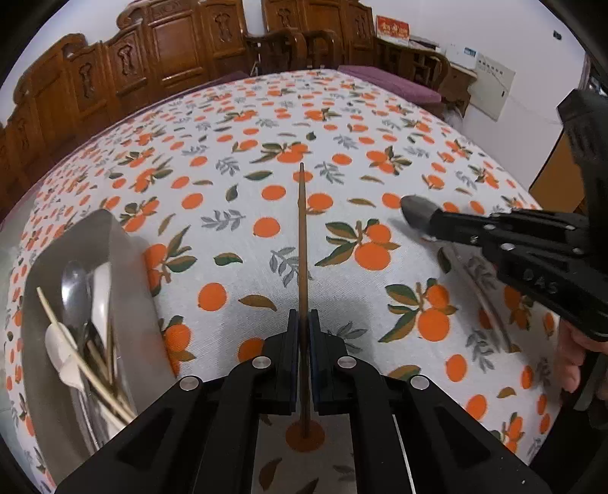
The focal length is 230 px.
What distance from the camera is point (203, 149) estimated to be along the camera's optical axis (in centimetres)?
24.8

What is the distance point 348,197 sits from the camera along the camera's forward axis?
7.85 inches

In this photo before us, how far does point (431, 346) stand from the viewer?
130 millimetres

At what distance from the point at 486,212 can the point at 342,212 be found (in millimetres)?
175

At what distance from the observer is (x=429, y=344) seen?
0.428ft

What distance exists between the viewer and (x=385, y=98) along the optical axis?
373mm

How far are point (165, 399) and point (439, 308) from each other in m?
0.167

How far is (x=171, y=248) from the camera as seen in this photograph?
16.8 cm

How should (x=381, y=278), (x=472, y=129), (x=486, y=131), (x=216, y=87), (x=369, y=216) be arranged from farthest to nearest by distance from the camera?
(x=472, y=129) → (x=486, y=131) → (x=216, y=87) → (x=369, y=216) → (x=381, y=278)

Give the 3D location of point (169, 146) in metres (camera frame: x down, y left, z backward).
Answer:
(-0.155, 0.186, -0.259)

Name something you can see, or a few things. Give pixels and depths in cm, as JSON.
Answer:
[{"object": "long brown chopstick", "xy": [302, 243], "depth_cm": 16.5}, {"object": "metal tray", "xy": [125, 266], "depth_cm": 11.7}, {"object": "spoon bowl", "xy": [418, 213], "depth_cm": 15.4}]

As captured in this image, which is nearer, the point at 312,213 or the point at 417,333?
the point at 417,333

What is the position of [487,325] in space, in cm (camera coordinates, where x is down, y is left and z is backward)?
(5.2, -14.3, -13.5)

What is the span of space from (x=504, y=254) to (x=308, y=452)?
0.484 ft

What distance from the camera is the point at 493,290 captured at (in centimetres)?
15.1

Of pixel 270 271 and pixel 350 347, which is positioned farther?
pixel 270 271

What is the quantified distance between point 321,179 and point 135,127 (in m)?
0.421

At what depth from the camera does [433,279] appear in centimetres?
15.7
